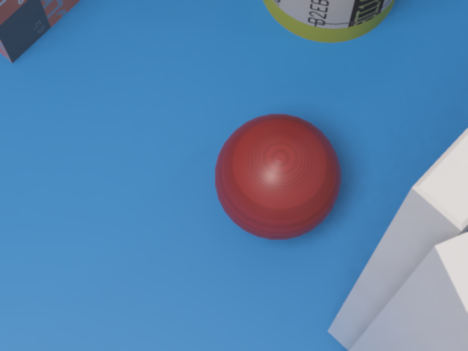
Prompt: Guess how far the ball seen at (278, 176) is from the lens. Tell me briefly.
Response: Depth: 39.5 centimetres.

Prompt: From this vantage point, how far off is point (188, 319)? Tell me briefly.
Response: Looks like 42.9 centimetres.

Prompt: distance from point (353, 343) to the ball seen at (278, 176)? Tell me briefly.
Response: Estimated: 7.1 centimetres.

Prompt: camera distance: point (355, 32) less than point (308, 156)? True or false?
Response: false

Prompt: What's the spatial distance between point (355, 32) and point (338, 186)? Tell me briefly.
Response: That's roughly 8.2 centimetres.

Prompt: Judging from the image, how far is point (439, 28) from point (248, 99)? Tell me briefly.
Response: 9.1 centimetres

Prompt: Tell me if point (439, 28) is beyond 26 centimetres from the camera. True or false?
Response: true

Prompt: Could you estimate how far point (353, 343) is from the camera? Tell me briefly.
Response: Approximately 40.3 centimetres.

